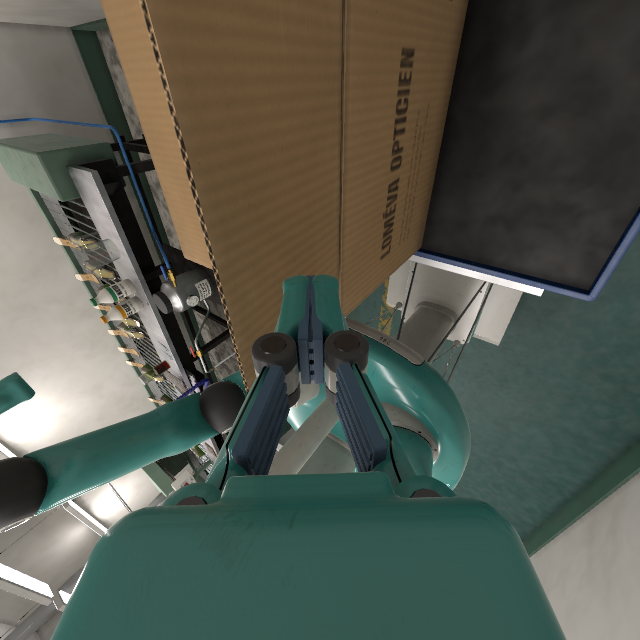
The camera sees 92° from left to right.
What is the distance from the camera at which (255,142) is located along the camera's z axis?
0.504 ft

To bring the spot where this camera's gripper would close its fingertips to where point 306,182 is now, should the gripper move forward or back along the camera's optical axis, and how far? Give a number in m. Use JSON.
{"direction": "forward", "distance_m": 0.065}

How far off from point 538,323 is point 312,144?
1.386 meters

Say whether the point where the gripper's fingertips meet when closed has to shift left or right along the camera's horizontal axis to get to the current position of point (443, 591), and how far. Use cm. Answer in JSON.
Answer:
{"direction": "right", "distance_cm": 2.1}

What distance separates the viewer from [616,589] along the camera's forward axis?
1.029 m

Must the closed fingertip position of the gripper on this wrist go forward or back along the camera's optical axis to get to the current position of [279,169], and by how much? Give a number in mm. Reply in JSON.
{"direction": "forward", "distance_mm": 39}

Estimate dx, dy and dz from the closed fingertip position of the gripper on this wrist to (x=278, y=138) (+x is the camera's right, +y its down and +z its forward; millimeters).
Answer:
(-19, -96, 31)

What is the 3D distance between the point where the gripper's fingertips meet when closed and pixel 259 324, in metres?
0.077

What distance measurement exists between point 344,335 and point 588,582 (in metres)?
1.805

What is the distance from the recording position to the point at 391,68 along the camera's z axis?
244mm

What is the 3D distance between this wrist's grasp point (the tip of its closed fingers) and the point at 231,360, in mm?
3416

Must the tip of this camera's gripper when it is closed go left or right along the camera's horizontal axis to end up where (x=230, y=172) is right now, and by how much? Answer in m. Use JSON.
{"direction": "left", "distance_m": 0.039}

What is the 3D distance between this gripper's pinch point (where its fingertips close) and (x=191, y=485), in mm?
83

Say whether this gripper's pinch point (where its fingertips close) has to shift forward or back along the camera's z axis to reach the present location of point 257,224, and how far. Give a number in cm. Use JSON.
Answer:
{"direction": "forward", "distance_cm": 3.7}

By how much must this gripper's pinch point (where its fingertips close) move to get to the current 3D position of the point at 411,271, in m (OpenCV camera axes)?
(0.368, -0.191, 1.091)

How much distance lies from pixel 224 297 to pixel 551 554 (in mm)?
2238

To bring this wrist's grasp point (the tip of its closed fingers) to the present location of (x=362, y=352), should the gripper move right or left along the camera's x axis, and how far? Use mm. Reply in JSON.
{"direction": "right", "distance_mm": 17}

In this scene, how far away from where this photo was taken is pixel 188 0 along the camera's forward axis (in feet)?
0.355

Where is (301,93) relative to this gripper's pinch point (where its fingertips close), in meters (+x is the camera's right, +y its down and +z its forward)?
(-0.007, -0.124, 0.036)

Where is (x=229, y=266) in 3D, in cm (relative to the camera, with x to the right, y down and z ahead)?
(-4.8, -2.8, 16.4)
